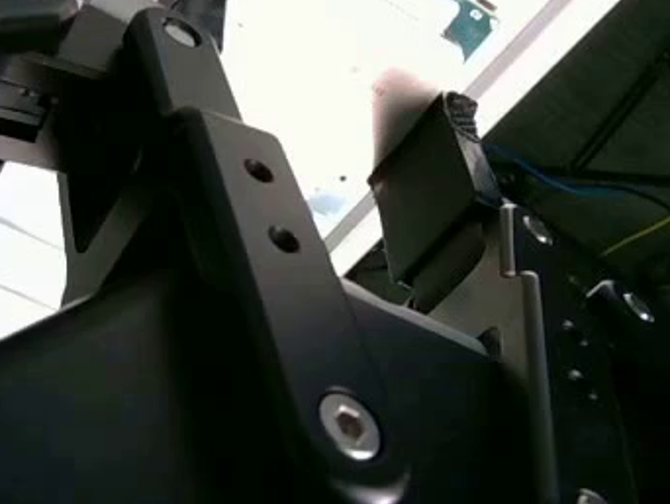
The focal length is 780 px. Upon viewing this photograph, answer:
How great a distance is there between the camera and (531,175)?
4.434ft

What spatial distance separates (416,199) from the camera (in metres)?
0.16

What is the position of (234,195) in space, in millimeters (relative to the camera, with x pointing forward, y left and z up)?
(85, 11, 6)

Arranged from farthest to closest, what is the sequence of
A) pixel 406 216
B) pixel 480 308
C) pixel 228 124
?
pixel 406 216 → pixel 480 308 → pixel 228 124

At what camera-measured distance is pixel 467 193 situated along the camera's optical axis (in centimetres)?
14.2

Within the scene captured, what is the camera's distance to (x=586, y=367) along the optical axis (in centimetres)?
10.1

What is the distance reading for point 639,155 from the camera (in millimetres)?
1371

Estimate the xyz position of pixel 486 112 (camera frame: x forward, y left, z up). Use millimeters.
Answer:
(337, -64, 59)

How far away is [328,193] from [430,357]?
7.8 cm

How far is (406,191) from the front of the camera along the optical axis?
16.1cm

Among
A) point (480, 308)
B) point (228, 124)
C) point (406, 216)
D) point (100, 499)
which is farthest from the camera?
point (406, 216)

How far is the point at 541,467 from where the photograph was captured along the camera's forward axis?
0.274ft

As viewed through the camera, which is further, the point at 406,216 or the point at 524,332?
the point at 406,216

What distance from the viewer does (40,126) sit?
10.8 cm

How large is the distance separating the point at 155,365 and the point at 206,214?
0.74 inches

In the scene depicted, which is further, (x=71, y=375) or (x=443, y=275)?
(x=443, y=275)

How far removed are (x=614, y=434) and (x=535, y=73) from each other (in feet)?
0.84

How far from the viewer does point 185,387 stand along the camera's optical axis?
0.240 feet

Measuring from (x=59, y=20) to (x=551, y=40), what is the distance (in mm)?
255

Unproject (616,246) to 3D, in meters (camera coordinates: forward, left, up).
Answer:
(1.509, -0.522, 0.012)

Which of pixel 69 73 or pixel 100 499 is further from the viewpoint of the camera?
pixel 69 73

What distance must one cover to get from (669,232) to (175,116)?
5.040 ft
